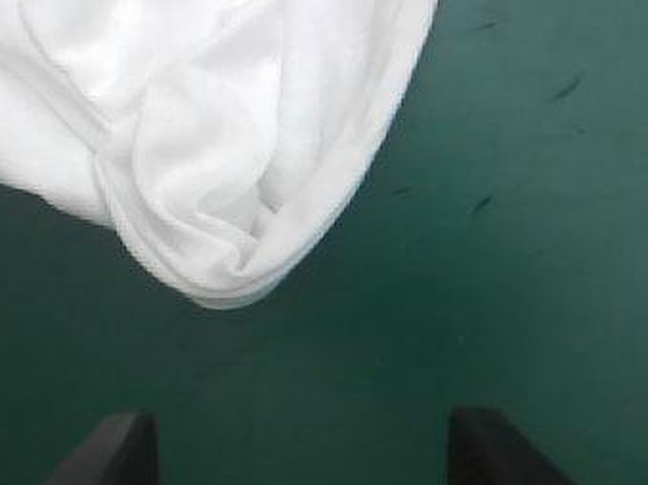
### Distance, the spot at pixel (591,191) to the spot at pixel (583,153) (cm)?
0.9 cm.

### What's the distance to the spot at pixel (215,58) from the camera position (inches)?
8.4 in.

